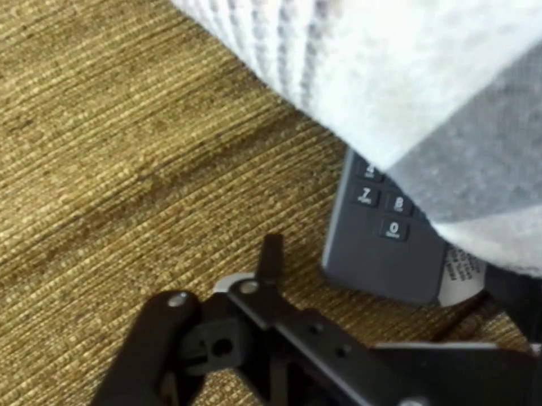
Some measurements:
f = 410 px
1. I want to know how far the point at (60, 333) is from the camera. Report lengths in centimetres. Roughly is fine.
about 16 centimetres
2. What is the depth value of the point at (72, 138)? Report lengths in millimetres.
about 161 millimetres
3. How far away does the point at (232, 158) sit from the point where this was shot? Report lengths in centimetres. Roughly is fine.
about 16 centimetres
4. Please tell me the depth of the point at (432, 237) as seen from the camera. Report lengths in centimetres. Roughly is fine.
about 15 centimetres
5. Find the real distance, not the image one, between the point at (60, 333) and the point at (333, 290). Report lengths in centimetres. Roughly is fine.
about 10 centimetres
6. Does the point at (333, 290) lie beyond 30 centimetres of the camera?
no
